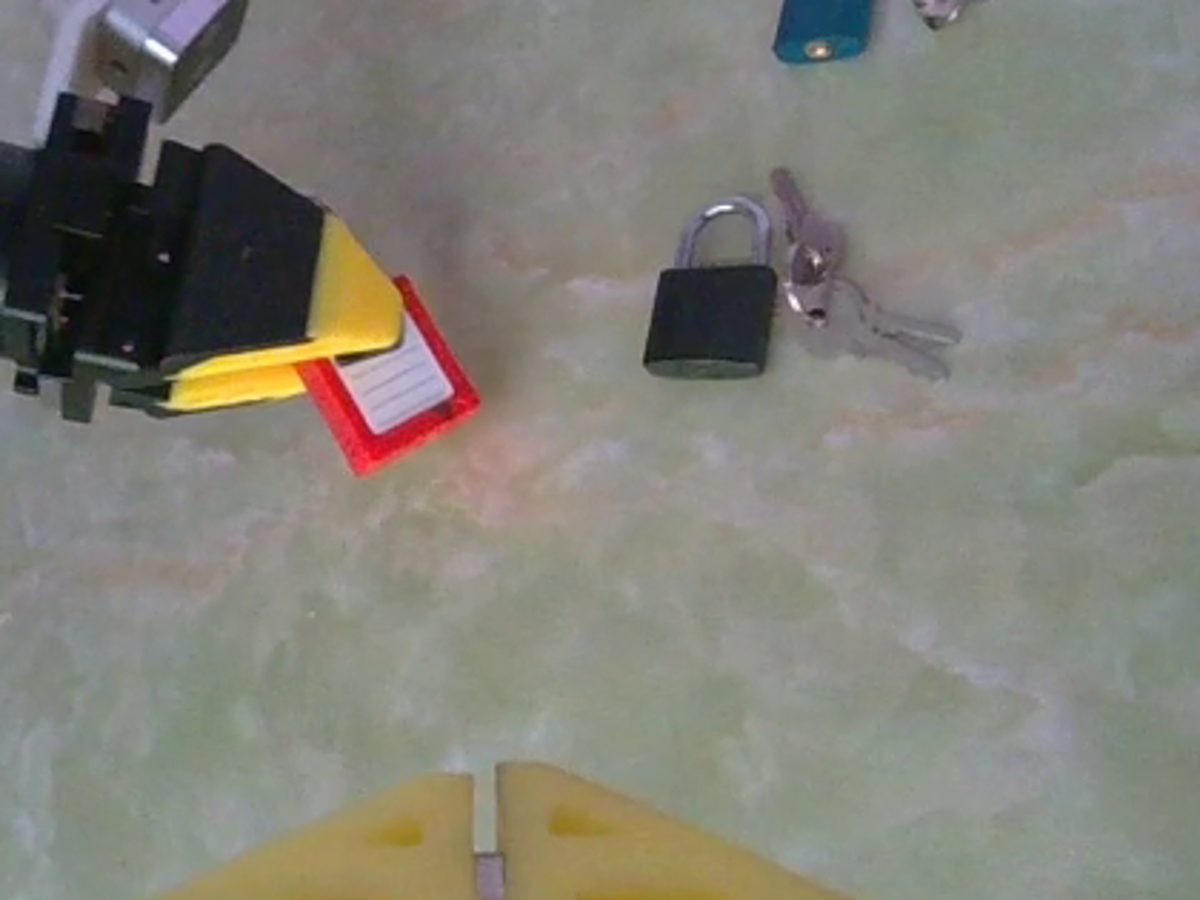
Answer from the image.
**Relative to the small blue padlock seen at <830, 4>, is the black padlock seen at <715, 310> up or down in the image?**
down

**Should the small blue padlock seen at <830, 4> be slid right or left to be centred horizontally, assuming the camera doesn't move?**
left

**For grasp planning: is the width of the black padlock seen at <715, 310> less than 7 centimetres?**
yes

